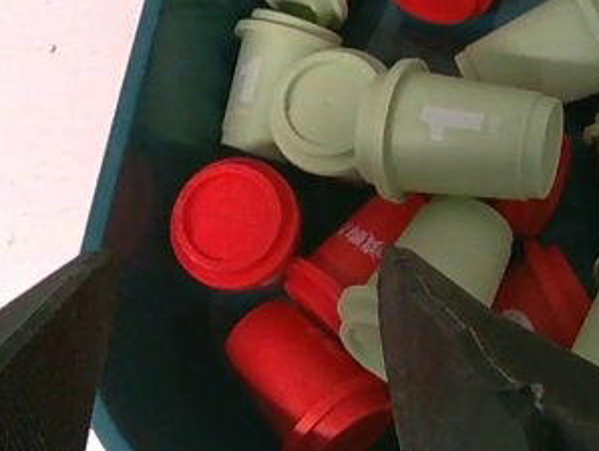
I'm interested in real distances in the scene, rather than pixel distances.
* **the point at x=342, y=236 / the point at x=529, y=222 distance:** 50 mm.
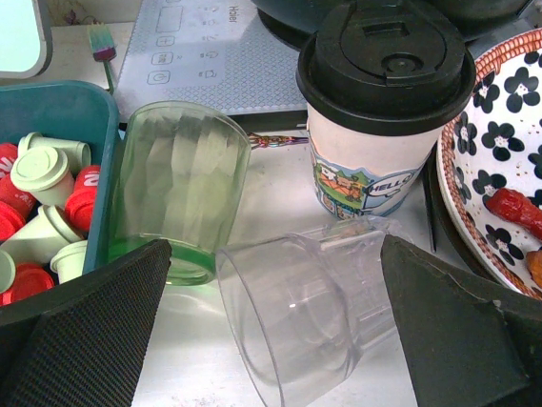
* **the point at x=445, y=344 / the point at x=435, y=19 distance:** 160 mm.
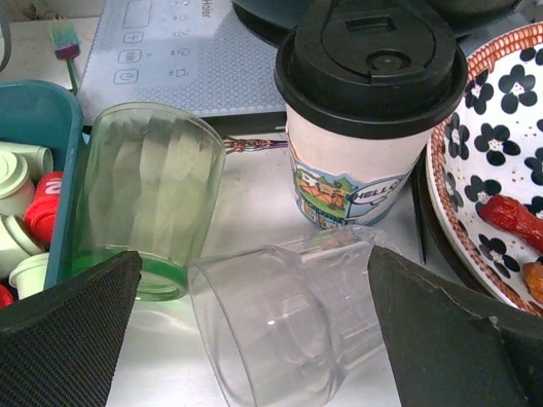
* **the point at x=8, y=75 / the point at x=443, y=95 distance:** 380 mm.
